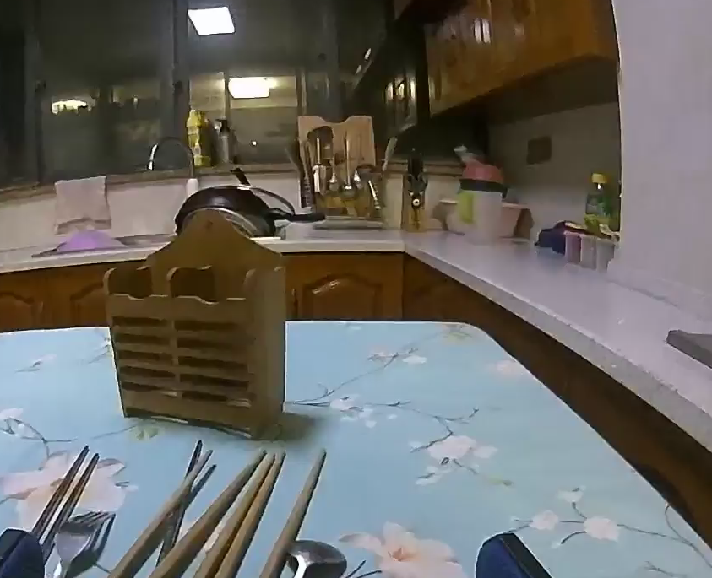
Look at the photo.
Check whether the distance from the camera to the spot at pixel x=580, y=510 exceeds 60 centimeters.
No
